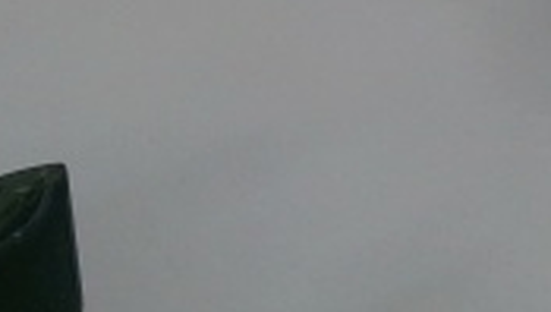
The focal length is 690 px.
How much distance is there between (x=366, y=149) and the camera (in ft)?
0.691

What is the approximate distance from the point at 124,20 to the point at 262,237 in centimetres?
10.6

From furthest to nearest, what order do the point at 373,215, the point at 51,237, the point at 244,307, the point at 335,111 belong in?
the point at 335,111 > the point at 373,215 > the point at 244,307 > the point at 51,237

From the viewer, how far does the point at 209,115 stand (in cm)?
21.6

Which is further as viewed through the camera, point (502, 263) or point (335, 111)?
point (335, 111)

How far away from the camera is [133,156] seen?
20.3 cm

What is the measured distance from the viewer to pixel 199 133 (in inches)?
8.31

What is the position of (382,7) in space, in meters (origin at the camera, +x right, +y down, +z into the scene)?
(0.042, -0.057, 0.263)

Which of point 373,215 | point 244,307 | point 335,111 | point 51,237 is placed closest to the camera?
point 51,237

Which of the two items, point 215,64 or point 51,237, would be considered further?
point 215,64

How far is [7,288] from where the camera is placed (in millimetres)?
76

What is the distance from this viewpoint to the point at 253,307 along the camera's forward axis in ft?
0.561

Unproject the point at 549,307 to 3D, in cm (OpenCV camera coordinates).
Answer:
(7.2, 4.0, 17.5)

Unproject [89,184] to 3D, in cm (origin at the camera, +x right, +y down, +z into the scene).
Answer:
(-5.1, 0.8, 19.5)

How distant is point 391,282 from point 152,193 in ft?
0.231

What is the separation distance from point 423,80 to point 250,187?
7.8cm

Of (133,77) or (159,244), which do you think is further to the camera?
(133,77)

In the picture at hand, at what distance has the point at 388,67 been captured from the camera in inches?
9.38

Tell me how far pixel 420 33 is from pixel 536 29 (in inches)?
1.90

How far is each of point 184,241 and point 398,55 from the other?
4.25 inches

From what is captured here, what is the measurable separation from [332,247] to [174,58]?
0.091 metres

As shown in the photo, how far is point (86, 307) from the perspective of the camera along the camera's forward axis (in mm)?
169

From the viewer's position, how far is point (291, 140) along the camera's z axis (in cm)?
21.1
